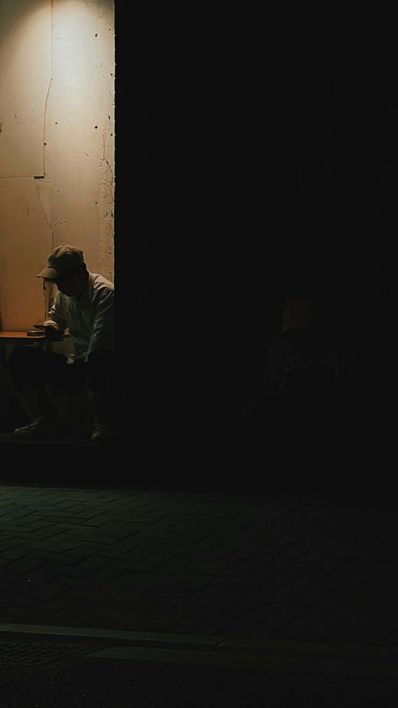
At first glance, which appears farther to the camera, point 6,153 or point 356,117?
point 6,153

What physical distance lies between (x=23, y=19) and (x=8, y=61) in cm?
41

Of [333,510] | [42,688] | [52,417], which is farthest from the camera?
[52,417]

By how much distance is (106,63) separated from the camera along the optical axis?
11279mm

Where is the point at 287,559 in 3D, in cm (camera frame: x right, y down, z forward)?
(49, 115, 703)

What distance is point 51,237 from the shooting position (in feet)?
37.8

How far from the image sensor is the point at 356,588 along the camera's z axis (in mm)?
6413

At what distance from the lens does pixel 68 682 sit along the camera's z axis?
508 cm

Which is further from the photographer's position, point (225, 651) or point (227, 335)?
point (227, 335)

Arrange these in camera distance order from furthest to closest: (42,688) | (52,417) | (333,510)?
1. (52,417)
2. (333,510)
3. (42,688)

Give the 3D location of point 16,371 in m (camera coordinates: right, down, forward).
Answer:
(-1.47, 0.14, 10.12)

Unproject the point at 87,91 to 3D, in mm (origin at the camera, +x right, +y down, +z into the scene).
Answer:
(-1013, -2376, 11367)

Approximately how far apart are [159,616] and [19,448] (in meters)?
3.89

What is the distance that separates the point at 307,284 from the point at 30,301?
10.5 feet

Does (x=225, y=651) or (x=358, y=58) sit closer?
(x=225, y=651)

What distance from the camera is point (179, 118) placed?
9374 millimetres

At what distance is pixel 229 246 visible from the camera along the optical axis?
30.9 ft

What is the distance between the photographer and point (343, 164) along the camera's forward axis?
939cm

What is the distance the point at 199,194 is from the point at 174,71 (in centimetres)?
93

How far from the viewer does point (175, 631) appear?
5.79 m

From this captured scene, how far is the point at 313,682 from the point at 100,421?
495cm

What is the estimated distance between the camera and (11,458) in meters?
9.72

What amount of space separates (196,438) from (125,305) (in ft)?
3.74
